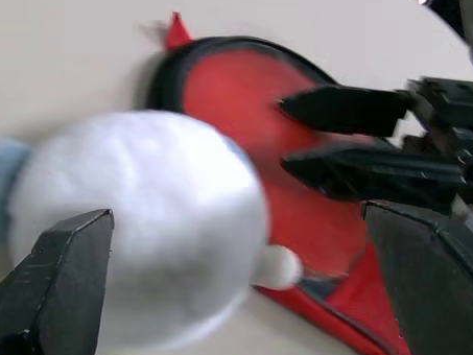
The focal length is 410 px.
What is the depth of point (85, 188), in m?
0.109
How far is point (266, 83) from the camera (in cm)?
25.3
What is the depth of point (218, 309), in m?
0.118
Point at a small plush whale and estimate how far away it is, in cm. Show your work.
Location: (181, 190)
Endpoints: (73, 126), (178, 343)
Span in pixels = √((178 − 73)² + (343 − 126)²) = 241 px
Actual span ≈ 7.0 cm
Distance from the camera = focal length × actual span / span in pixels = 410 × 7.0 / 241 = 11.9 cm
